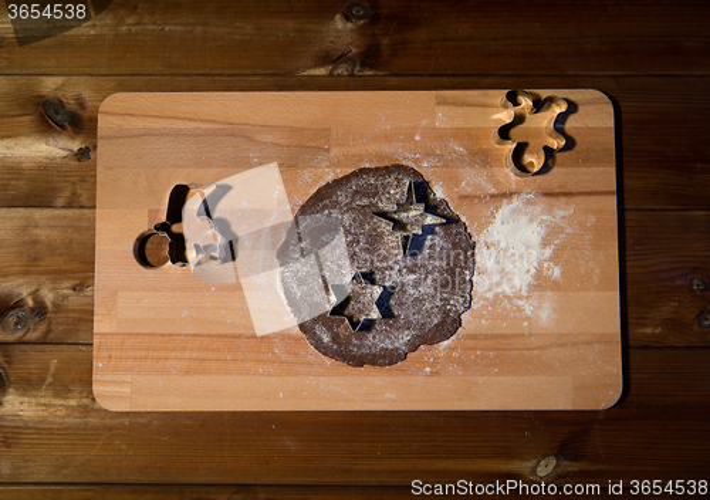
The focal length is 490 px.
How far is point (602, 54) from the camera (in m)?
0.447
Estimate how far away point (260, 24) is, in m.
0.448
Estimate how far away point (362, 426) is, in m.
0.435
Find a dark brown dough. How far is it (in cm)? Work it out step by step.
Location: (382, 263)
Endpoints: (345, 176), (415, 350)
Span in the image = sqrt((415 - 345)**2 + (350 - 176)**2) = 188 px
Physical span ~ 16.4 cm
Distance from the camera = focal length * physical span / span in the image = 490 * 16.4 / 188 = 42.7 cm
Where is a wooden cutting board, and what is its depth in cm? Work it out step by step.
Location: (328, 141)
Endpoints: (98, 252), (614, 252)
Span in the image = 614 - 98 = 516 px
Physical span ~ 45.1 cm
Distance from the camera = focal length * physical span / span in the image = 490 * 45.1 / 516 = 42.8 cm
